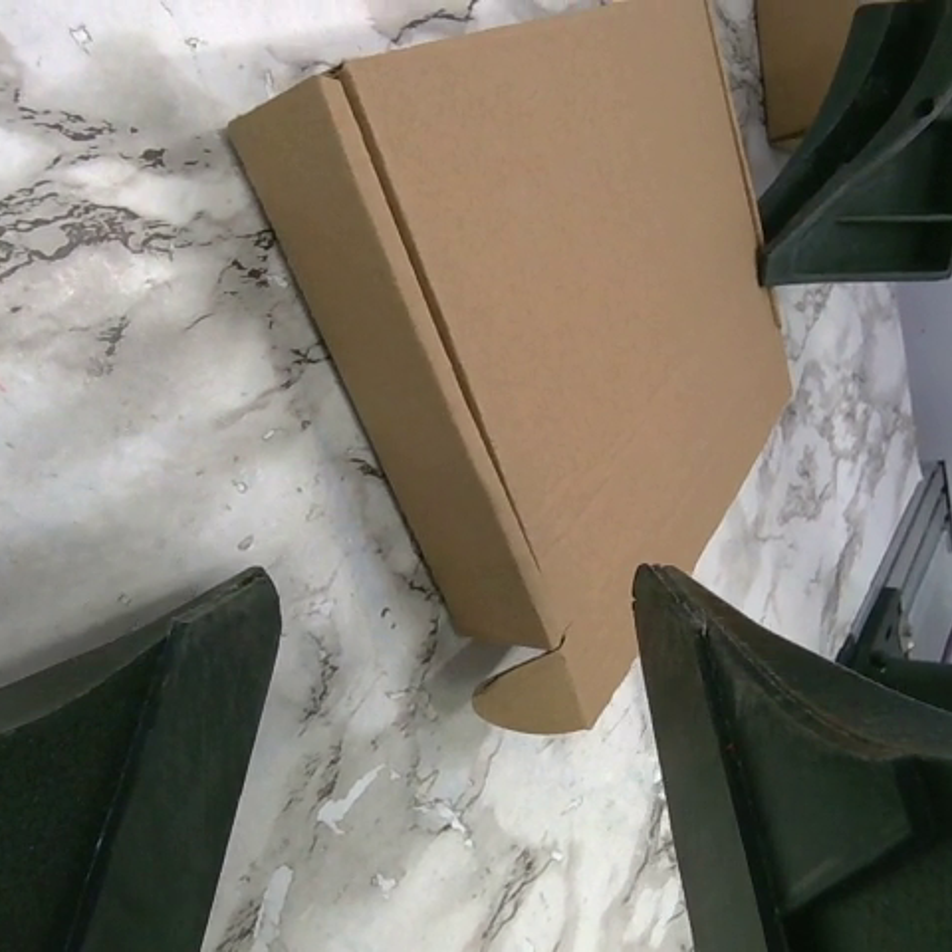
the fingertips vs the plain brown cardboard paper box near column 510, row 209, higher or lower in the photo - lower
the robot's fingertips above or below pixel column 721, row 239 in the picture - below
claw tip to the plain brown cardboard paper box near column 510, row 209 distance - 8.5 centimetres
